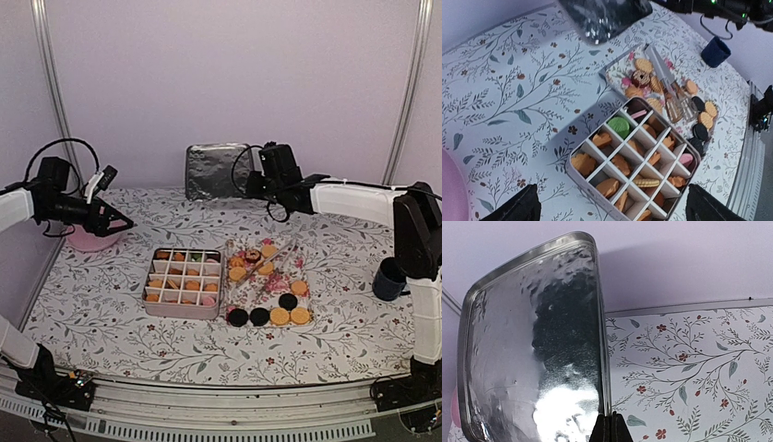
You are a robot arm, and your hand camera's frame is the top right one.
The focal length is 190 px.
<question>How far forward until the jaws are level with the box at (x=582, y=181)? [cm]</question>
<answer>Around 10.7 centimeters to go.</answer>
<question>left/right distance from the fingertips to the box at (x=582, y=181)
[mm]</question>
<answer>Should be 42 millimeters to the left.</answer>
